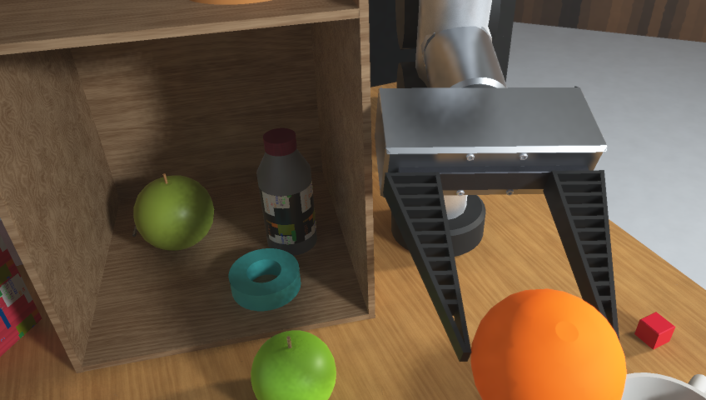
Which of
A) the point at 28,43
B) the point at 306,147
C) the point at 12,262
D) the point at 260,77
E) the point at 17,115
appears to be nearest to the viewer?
the point at 28,43

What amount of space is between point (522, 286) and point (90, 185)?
0.428m

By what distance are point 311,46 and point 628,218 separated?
1.656 m

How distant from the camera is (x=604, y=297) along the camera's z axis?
0.999ft

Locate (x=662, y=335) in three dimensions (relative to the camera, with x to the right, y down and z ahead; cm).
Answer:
(24.8, 10.8, 45.2)

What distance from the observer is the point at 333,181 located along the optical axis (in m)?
0.603

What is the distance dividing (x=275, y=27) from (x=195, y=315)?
0.300 m

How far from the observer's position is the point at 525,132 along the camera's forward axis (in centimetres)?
36.1

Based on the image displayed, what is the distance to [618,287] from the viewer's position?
20.48 inches

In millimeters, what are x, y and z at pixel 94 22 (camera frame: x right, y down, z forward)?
(-157, -108, 343)

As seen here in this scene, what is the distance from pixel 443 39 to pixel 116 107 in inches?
14.32

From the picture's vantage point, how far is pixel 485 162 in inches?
14.13

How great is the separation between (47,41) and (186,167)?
34.0 centimetres

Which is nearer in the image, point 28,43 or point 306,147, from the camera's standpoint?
point 28,43

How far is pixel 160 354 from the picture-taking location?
1.544 ft

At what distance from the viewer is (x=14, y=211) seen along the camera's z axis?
0.381m

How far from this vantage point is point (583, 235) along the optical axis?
1.094ft

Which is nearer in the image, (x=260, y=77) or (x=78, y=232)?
(x=78, y=232)

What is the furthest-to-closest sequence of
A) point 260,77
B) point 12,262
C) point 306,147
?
point 306,147 → point 260,77 → point 12,262

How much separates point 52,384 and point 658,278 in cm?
53.7

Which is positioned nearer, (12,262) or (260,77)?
(12,262)

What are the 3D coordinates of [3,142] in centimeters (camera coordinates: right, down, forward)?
(-23.5, -3.8, 38.0)

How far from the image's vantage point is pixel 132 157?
2.081 feet
